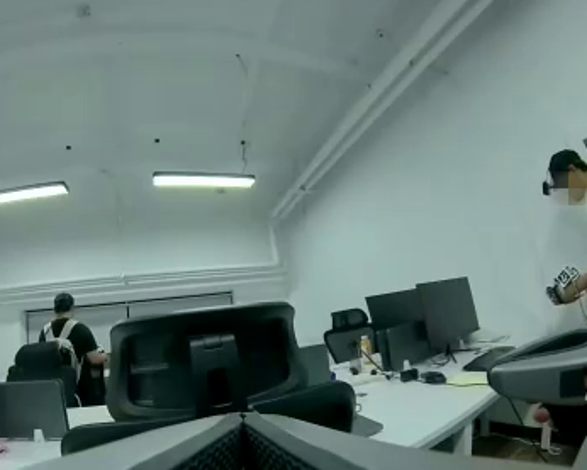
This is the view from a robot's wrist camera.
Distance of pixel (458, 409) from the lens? approximately 2.2 feet
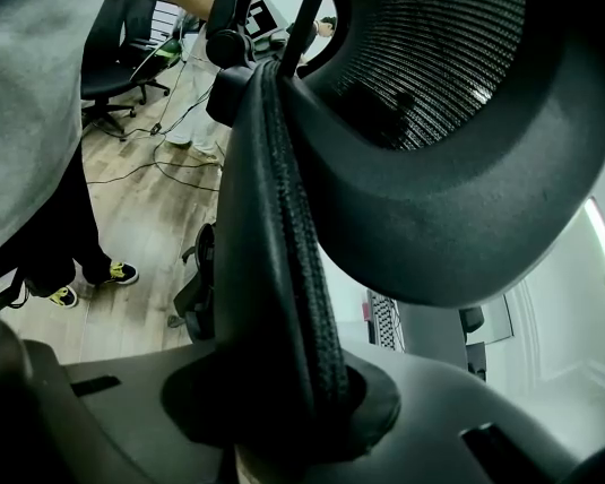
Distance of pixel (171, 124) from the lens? approximately 3.7 feet
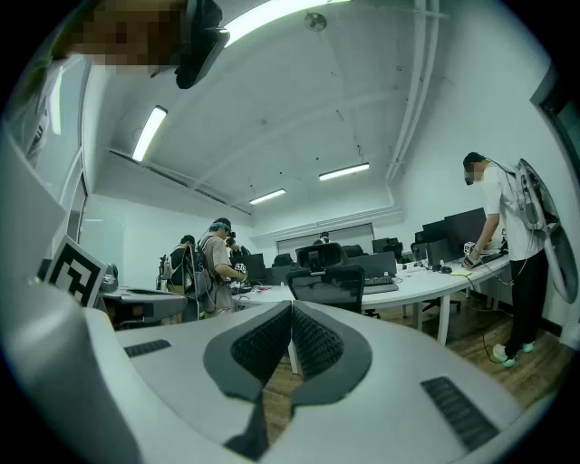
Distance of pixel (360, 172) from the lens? approximately 12.7 feet
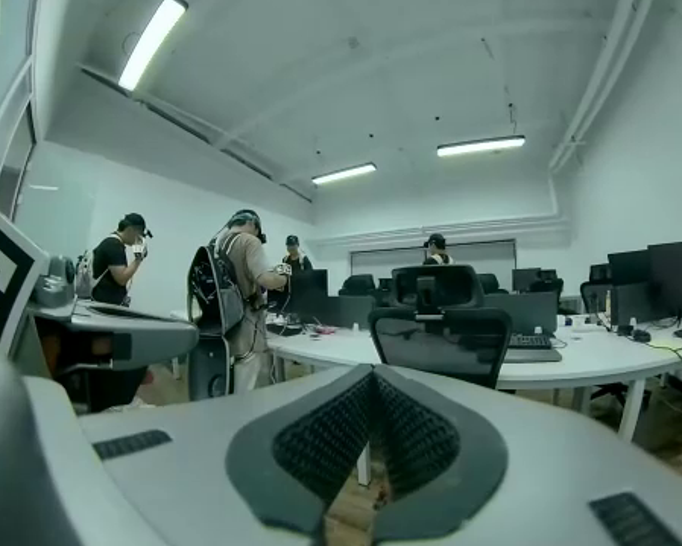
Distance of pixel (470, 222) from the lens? approximately 11.9 feet
